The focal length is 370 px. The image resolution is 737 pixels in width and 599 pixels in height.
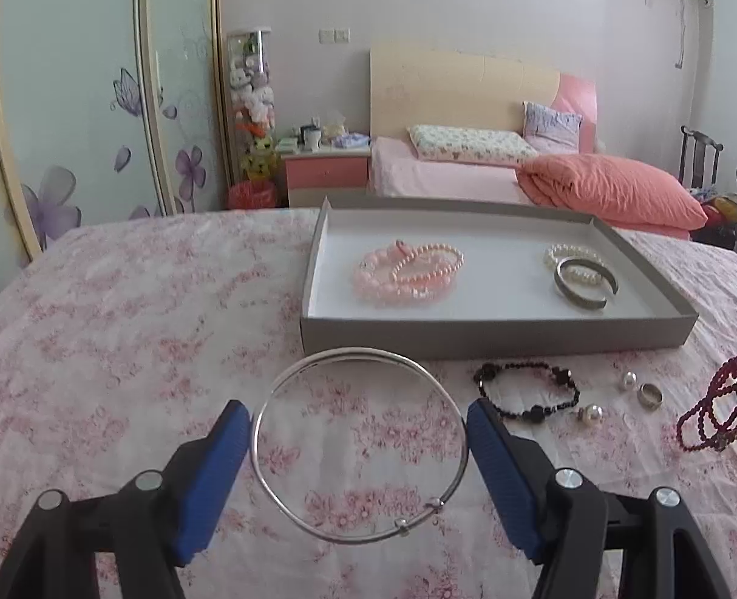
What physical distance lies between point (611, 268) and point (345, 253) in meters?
0.285

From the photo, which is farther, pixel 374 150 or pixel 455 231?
pixel 374 150

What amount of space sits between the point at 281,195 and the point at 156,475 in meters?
2.103

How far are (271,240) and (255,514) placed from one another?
282mm

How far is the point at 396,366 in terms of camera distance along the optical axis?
0.754ft

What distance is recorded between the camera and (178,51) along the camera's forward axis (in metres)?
1.268

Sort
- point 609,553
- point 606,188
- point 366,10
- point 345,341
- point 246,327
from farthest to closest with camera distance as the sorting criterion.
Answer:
point 366,10 → point 606,188 → point 246,327 → point 345,341 → point 609,553

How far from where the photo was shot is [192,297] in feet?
0.945

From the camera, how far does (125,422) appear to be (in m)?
0.181

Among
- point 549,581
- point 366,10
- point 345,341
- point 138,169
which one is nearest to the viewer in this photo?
point 549,581

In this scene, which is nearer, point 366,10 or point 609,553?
point 609,553

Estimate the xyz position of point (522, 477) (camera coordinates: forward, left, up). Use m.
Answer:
(0.074, -0.036, -0.040)

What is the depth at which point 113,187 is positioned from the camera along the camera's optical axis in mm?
1012

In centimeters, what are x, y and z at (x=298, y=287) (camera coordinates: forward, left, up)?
(30.0, 5.6, 1.0)

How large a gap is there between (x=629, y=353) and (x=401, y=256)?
0.691 ft

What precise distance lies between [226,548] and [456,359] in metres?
0.175

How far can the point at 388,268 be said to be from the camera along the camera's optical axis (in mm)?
311

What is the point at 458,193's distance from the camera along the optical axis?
53.18 inches

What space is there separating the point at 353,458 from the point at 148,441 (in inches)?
4.59

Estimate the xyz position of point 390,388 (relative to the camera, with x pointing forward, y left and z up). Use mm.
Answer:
(216, -13, -52)

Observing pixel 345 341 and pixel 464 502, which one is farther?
pixel 345 341

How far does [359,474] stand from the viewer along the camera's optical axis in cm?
16.9

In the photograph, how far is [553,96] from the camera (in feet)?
6.106
